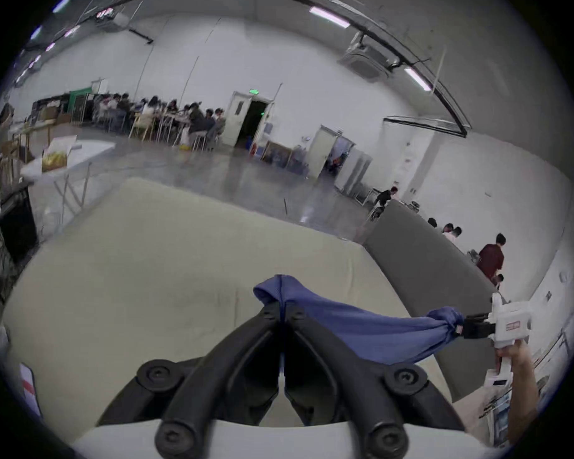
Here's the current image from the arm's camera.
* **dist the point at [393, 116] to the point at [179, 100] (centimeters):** 881
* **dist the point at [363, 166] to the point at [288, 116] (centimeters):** 341
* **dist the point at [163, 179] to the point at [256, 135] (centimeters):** 498
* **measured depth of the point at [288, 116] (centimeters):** 586
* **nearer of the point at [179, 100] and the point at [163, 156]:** point at [163, 156]
